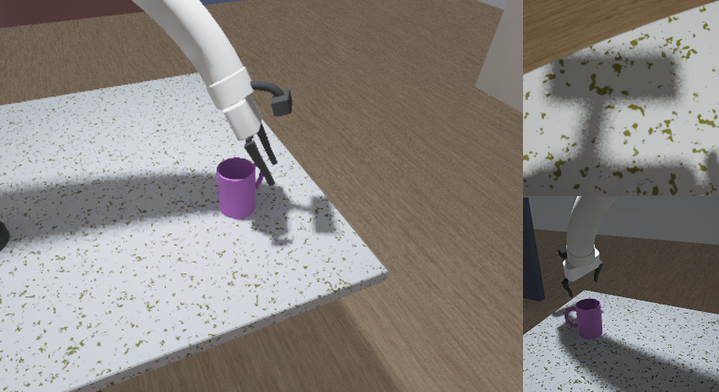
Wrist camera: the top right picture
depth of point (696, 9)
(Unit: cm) About 25.6 cm.
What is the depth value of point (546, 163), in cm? About 21.3 cm.
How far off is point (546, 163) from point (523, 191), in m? About 0.027 m.
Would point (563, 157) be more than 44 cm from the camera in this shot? No.
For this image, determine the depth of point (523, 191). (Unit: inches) About 8.1 in.
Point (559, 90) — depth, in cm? About 23.0 cm.
